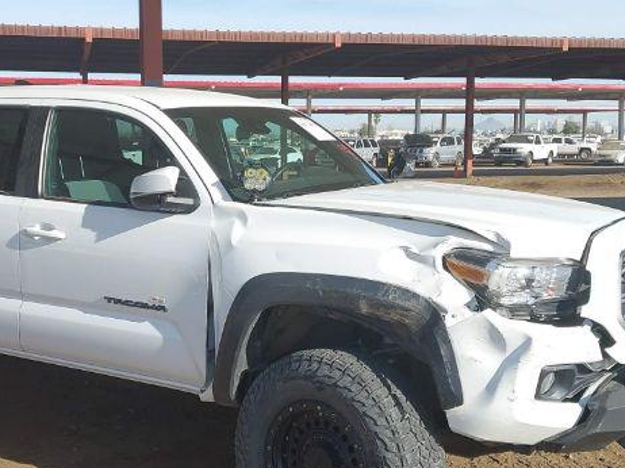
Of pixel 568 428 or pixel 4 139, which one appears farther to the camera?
pixel 4 139

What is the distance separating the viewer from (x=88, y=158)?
13.1 feet

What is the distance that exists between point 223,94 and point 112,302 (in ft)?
5.52

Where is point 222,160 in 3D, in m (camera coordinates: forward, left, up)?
(3.89, 0.43, 0.35)

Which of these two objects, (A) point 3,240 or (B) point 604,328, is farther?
(A) point 3,240

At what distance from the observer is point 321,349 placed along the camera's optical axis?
11.0 ft

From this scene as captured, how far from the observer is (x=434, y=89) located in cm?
5031

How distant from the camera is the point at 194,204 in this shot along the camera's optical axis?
3612mm

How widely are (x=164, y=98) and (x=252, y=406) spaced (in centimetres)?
166

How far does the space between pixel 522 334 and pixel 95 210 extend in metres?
1.98

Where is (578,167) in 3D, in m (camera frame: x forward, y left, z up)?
(46.21, -14.28, 3.66)

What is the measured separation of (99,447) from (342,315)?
1.97m

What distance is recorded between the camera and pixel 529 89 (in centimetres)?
5363

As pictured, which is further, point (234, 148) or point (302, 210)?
point (234, 148)

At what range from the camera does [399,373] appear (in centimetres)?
336

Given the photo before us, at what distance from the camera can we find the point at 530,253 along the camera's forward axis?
3.22 meters

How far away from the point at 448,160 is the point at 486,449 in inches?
1652

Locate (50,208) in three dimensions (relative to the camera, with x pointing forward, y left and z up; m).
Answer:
(3.90, 1.28, 0.12)

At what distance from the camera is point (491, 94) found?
56.7 m

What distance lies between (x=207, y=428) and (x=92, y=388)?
41.5 inches

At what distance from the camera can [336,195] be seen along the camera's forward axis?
389 cm
